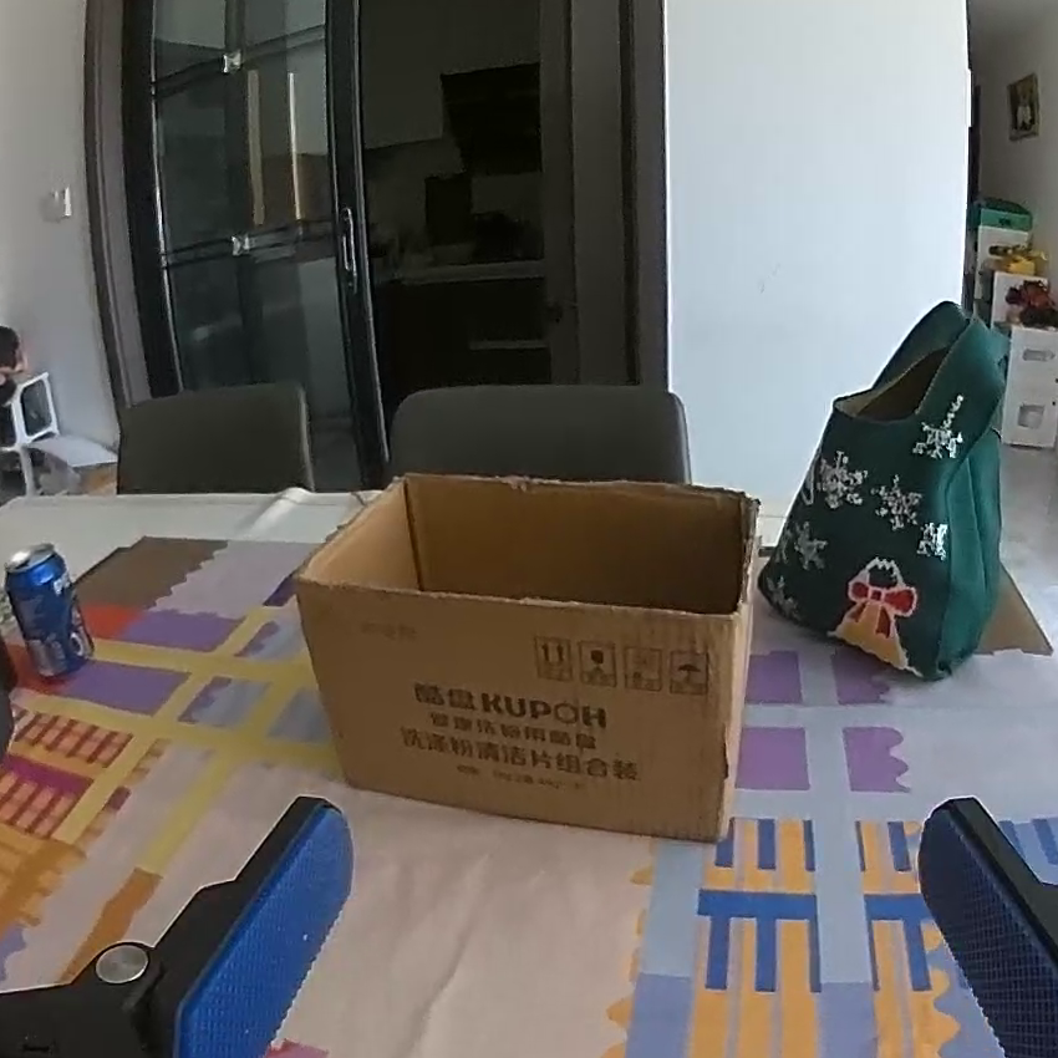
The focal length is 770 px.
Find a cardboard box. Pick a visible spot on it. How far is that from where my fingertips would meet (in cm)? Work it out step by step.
Where the fingertips would meet: pixel (642, 795), depth: about 12.9 cm
Cardboard box: pixel (538, 650), depth: about 35.7 cm
Ahead = object depth - fingertip depth = 35.7 - 12.9 = 22.8 cm
Right of the fingertips: about -4.7 cm
Down from the fingertips: about -0.5 cm
Total distance = sqrt(ahead^2 + right^2 + down^2) = sqrt(22.8^2 + (-4.7)^2 + (-0.5)^2) = 23.3 cm
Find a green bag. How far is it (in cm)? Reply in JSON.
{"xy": [884, 560], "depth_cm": 50.8}
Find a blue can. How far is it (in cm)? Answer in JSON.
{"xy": [40, 583], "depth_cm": 50.1}
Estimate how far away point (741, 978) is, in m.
0.327
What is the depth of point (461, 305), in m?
3.454
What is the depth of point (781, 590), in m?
0.594
